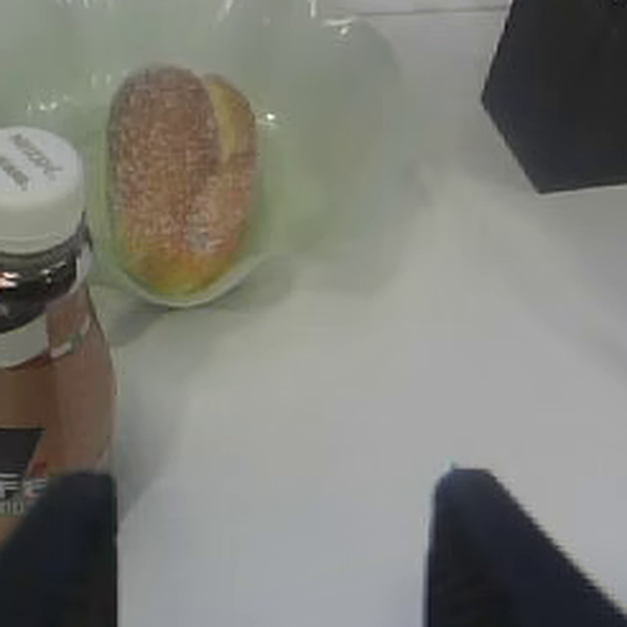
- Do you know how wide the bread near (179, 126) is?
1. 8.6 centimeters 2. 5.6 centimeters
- 2.
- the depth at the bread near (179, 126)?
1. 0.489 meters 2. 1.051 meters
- 1.
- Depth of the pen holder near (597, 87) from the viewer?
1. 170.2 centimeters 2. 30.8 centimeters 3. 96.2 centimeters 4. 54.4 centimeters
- 4.
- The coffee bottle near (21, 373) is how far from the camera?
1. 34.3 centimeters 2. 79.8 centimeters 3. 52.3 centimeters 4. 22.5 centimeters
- 1.
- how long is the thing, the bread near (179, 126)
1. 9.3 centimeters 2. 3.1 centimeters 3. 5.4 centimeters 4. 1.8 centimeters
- 1.
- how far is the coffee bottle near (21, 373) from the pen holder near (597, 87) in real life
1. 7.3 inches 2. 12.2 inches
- 2.
